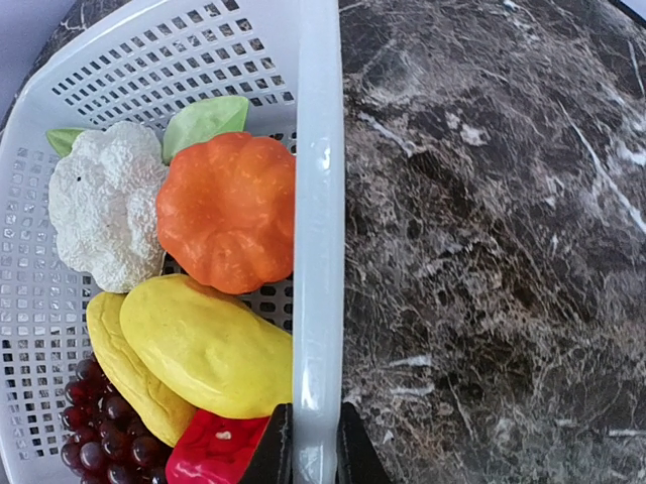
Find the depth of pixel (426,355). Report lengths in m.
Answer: I'd say 0.172 metres.
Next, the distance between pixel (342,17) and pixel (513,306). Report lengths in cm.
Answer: I get 21.7 centimetres.
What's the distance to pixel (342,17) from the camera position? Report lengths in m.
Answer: It's about 0.210 metres away.
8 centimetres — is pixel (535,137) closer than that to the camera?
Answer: No
